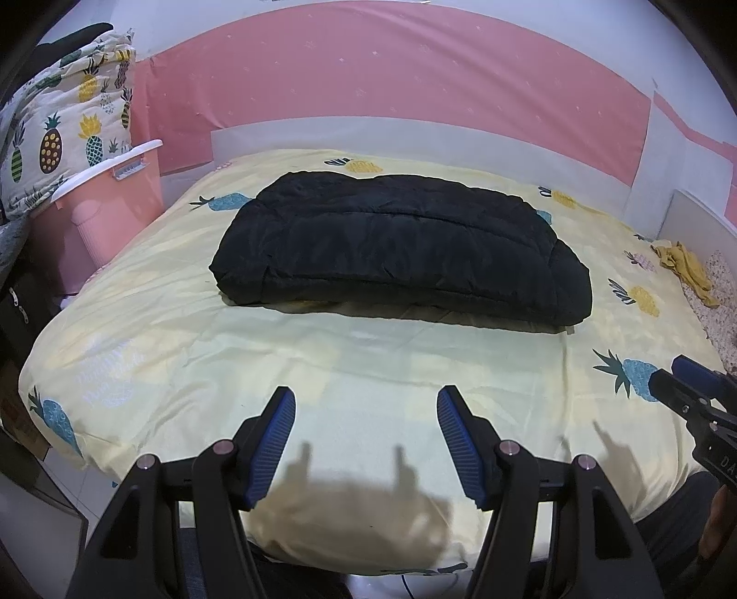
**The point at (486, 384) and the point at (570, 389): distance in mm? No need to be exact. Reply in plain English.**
It's about 114 millimeters.

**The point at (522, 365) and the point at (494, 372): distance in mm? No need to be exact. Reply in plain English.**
It's about 42 millimeters.

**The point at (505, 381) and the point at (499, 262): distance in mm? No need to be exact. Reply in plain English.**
It's about 125 millimeters.

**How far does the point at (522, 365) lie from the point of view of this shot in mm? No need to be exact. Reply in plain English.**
The point at (522, 365) sits about 277 millimeters away.

